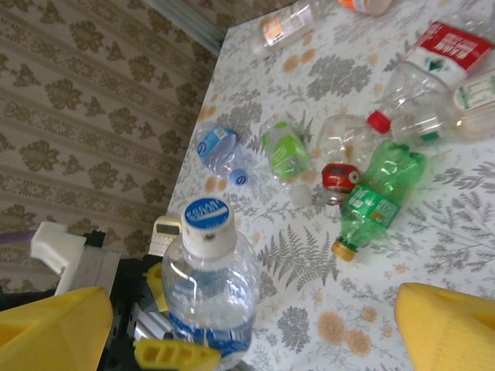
<question>Laying a cloth over one half of the frame, left or right, which half leaves the green bottle located at (370, 209) covered?</question>
<answer>right</answer>
<question>The red cap located at (379, 121) would linger in the frame longest under a pan in which direction, left or right?</question>
<answer>right</answer>
<question>Suppose a sheet of paper hides the photo's left half. Would most of the green bottle located at (370, 209) be hidden?</question>
<answer>no</answer>
<question>Is a left pan the correct fix for the red cap located at (379, 121) being off-centre?</question>
<answer>no</answer>
